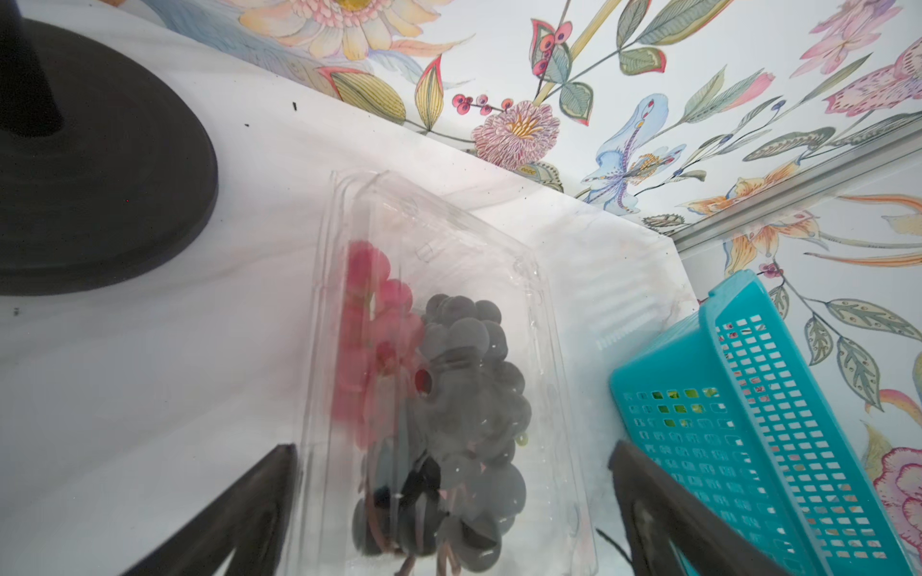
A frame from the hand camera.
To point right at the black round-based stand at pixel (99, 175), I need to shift 140 mm to the left and 66 mm up.
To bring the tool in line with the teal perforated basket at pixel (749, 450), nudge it right.
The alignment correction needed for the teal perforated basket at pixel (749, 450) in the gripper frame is 196 mm to the right and 104 mm down.
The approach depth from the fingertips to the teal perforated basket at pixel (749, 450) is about 82 mm.
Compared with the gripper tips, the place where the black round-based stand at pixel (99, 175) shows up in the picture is higher.
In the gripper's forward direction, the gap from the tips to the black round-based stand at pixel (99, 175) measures 68 mm.
